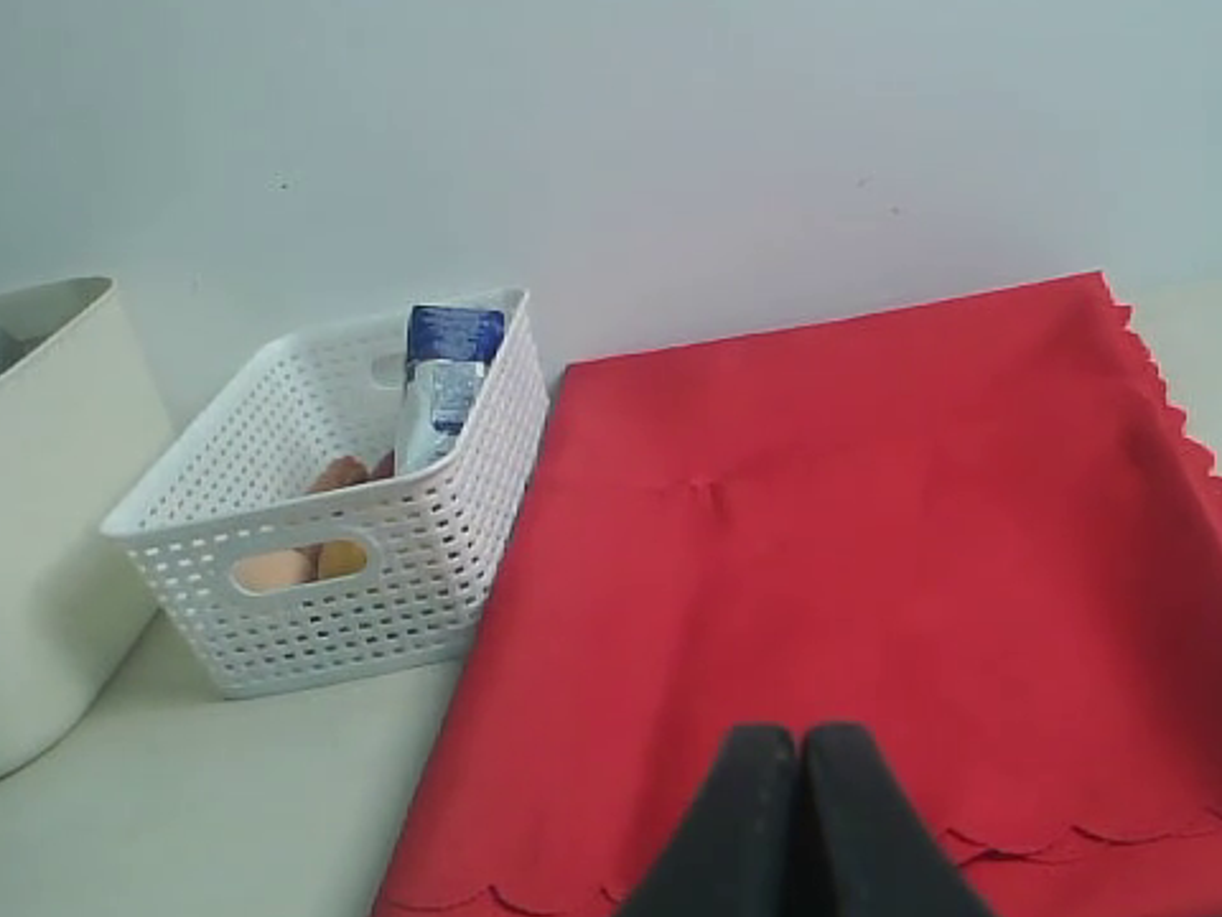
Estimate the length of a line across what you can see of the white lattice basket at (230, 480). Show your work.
Actual span: about 17.4 cm
Edge pixels: (125, 549), (533, 460)
Span in the image = sqrt((533 - 125)^2 + (549 - 460)^2) = 418 px
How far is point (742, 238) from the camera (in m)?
0.674
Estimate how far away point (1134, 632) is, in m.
0.432
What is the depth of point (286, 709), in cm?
52.4
